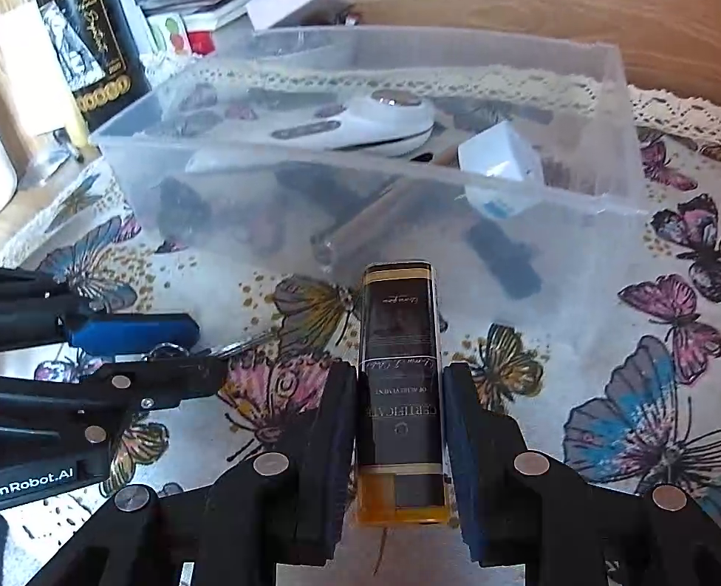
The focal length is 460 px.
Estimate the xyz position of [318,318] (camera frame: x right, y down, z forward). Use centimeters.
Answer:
(-1.9, 1.1, 19.9)

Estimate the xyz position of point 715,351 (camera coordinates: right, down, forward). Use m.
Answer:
(0.151, 0.028, 0.152)

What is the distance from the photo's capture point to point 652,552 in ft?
0.174

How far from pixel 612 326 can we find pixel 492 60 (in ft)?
0.583

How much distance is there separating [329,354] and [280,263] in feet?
0.174

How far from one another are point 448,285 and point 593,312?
5.8 cm

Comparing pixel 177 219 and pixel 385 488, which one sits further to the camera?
pixel 177 219

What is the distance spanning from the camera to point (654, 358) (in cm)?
15.7

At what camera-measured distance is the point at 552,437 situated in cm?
14.7

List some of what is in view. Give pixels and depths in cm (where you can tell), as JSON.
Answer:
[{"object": "clear plastic box", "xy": [555, 210]}, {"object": "wine bottle", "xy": [79, 7], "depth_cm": 26.4}]

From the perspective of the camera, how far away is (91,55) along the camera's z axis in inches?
11.65

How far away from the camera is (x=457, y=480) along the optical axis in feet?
0.279

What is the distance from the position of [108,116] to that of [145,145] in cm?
21.9

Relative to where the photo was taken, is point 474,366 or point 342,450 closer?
point 342,450

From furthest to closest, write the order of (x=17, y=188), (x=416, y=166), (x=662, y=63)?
(x=17, y=188) → (x=662, y=63) → (x=416, y=166)

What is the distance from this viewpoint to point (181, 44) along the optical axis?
0.343 m

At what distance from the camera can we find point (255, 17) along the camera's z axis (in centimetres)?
33.8

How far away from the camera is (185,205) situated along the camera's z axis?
21.1 cm
